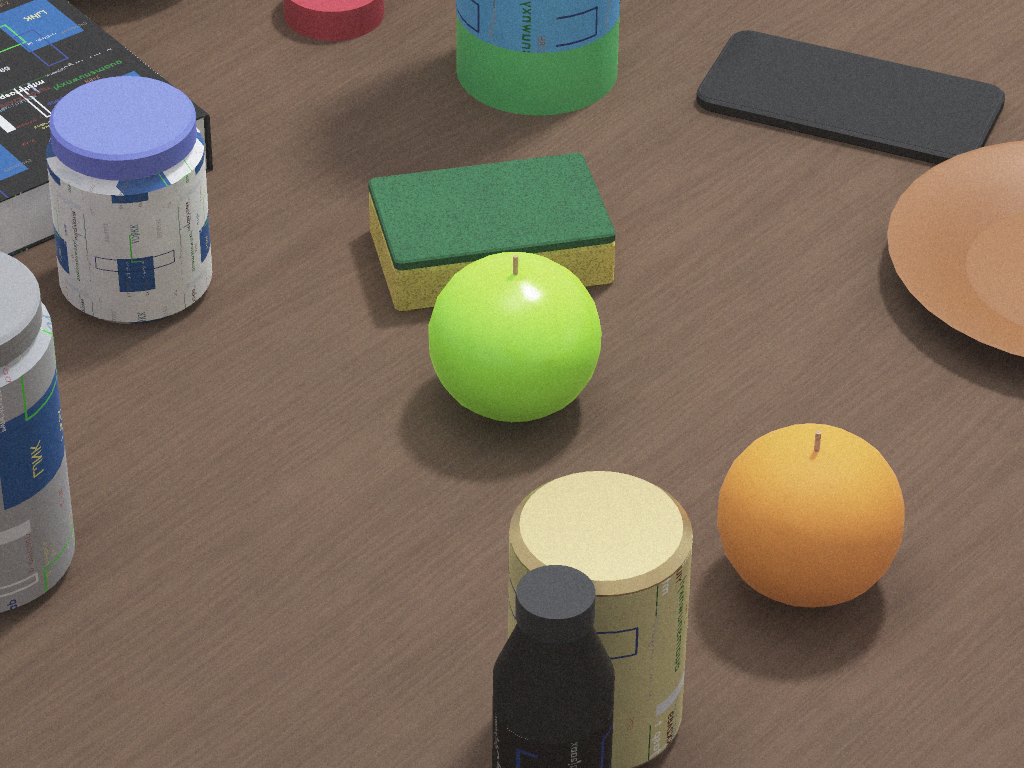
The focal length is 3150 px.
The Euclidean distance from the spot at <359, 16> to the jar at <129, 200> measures twenty-nine centimetres.
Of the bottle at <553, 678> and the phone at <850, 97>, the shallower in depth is the bottle.
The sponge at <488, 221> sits one hundred fifty-six centimetres from the camera.
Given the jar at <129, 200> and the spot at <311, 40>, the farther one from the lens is the spot at <311, 40>.
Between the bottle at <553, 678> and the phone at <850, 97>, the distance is fifty-eight centimetres.
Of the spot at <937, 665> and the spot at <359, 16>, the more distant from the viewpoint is the spot at <359, 16>.
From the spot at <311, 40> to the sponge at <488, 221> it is twenty-three centimetres.
